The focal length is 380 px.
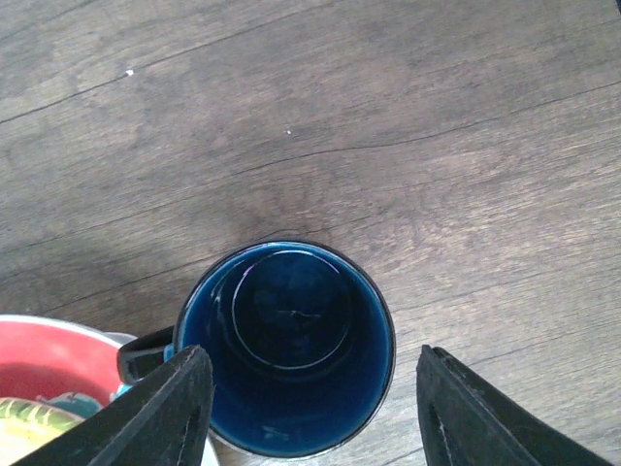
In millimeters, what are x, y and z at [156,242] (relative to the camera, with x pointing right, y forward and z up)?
(-94, 234, -6)

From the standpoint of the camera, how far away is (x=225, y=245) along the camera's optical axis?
235mm

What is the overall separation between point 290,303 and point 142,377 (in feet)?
0.298

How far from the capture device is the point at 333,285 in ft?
0.725

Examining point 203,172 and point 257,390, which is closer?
point 257,390

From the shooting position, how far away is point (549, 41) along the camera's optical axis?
0.770ft

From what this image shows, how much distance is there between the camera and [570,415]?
239mm

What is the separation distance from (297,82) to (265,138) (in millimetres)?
40

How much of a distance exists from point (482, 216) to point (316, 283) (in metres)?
0.112

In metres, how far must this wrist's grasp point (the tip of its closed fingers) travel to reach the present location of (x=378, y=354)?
0.074

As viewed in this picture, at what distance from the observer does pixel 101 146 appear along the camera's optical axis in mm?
233

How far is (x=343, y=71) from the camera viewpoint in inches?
9.20

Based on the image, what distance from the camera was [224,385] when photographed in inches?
6.89

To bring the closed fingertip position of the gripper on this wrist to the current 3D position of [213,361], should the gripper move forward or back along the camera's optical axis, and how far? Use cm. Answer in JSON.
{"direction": "forward", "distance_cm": 8.1}

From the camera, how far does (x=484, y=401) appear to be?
0.065 meters

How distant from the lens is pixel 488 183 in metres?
0.236

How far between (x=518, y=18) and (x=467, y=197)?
0.116 m

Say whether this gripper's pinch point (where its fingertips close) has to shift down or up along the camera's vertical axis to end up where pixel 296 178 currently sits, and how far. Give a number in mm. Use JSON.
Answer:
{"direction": "up", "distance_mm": 68}

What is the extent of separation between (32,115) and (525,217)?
12.36 inches

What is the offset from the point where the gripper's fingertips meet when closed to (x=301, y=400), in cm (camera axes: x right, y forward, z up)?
(-0.5, 9.3, -4.9)

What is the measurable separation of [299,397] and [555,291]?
174 millimetres

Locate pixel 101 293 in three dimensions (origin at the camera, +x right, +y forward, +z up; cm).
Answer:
(-12.9, 23.4, -3.8)

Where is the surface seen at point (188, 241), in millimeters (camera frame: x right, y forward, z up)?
(-74, 234, -5)

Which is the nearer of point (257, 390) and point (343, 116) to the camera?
point (257, 390)
